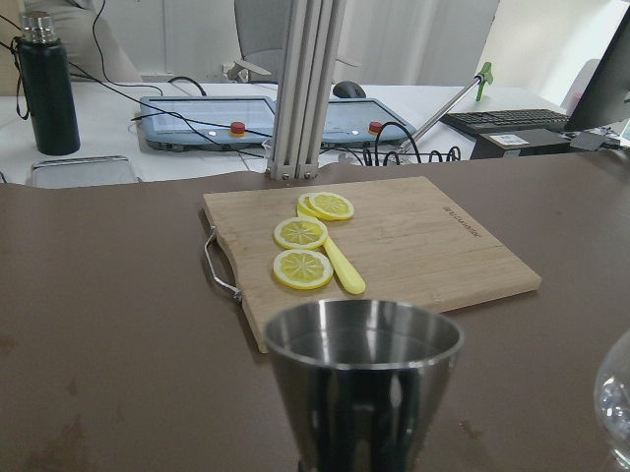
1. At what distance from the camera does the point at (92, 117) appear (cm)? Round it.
95 centimeters
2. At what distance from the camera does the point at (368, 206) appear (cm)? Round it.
58 centimeters
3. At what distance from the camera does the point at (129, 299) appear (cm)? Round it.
42 centimeters
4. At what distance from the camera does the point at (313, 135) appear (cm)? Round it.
61 centimeters
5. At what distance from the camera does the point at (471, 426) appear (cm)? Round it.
36 centimeters
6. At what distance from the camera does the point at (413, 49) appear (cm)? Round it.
246 centimeters
